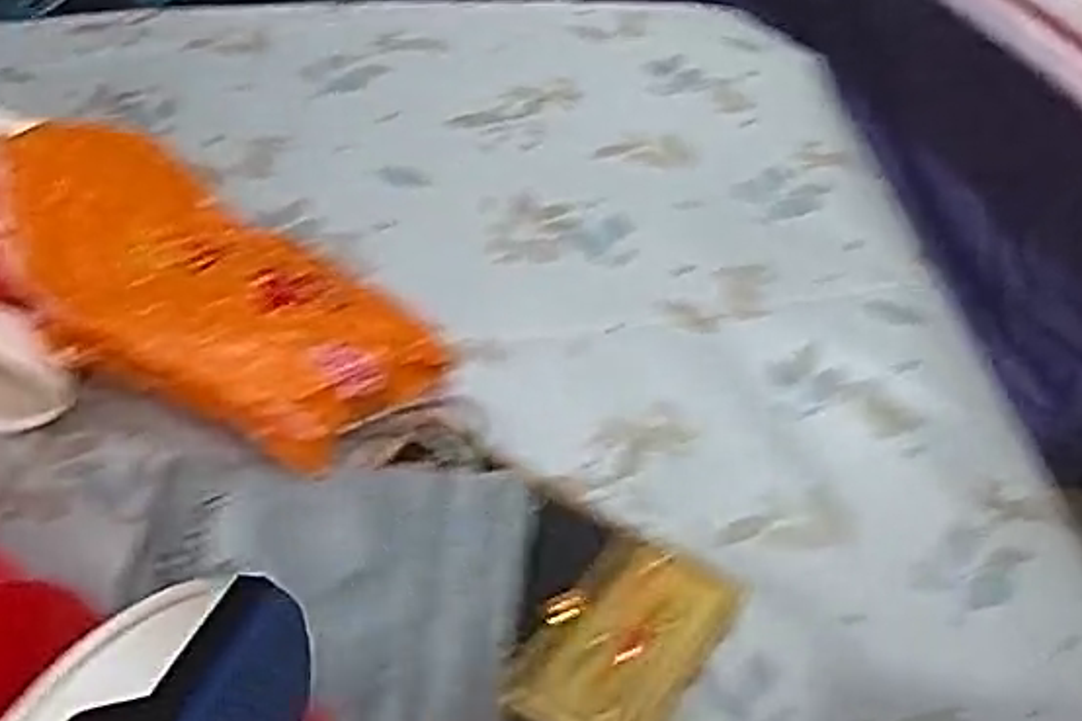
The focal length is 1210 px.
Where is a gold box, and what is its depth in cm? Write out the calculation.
Location: (620, 673)
Edge pixels: (520, 603), (688, 687)
Size in pixels = sqrt((688 - 520)**2 + (687 - 603)**2) = 188 px
Actual size ~ 4.1 cm
Distance = focal length * actual size / size in pixels = 1210 * 4.1 / 188 = 26.4 cm
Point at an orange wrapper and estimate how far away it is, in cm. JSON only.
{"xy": [206, 288], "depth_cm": 27.8}
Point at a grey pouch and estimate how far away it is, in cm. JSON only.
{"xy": [362, 600], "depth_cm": 24.6}
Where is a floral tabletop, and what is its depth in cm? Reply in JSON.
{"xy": [713, 229], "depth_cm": 38.3}
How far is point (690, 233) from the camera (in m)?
0.379
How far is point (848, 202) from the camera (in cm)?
40.6
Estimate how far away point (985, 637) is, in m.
0.280
